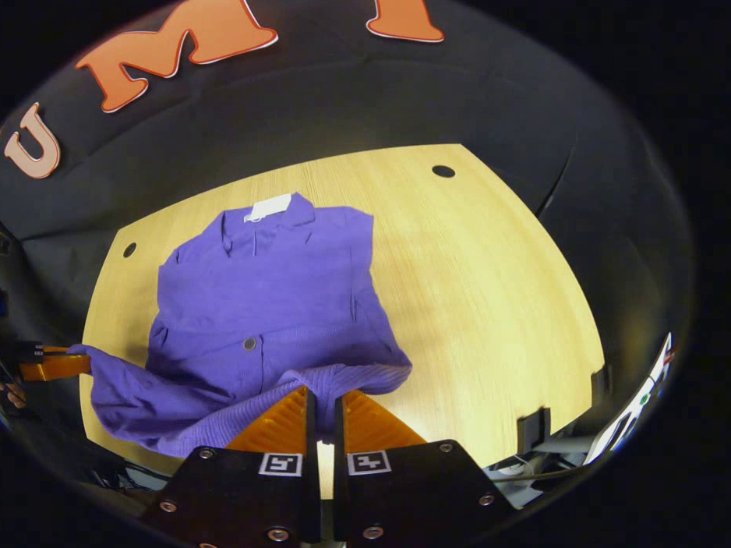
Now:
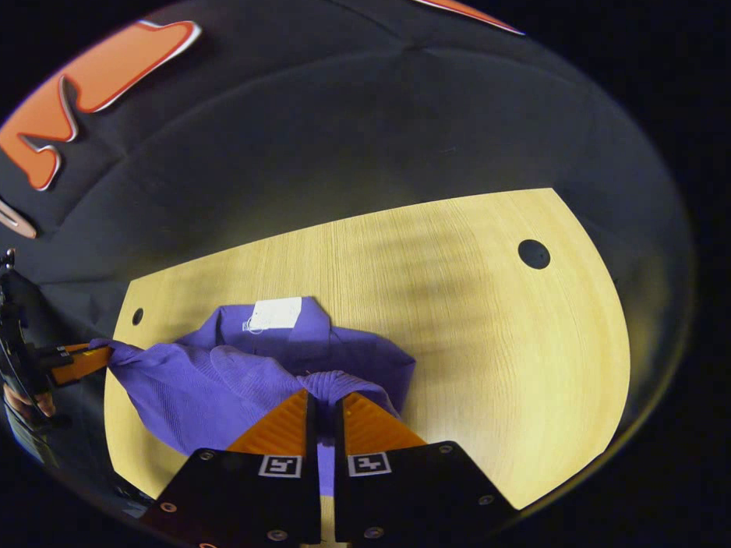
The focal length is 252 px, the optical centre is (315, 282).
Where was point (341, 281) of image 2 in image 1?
[314, 191]
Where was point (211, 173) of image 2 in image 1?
[240, 117]
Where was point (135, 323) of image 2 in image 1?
[126, 256]
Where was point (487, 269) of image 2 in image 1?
[412, 180]
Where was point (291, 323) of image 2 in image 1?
[282, 213]
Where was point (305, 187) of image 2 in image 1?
[293, 133]
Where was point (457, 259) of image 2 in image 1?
[391, 177]
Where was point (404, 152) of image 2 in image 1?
[355, 114]
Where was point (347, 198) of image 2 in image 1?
[318, 144]
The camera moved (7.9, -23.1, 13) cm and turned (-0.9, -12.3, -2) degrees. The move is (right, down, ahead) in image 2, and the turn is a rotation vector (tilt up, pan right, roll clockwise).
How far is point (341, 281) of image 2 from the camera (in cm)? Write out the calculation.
In image 1: (314, 191)
Lens distortion: too large to triangulate
Estimated depth ~ 37.7 cm
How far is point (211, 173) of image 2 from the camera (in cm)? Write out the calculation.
In image 1: (240, 117)
Lens distortion: too large to triangulate
Estimated depth ~ 27.3 cm
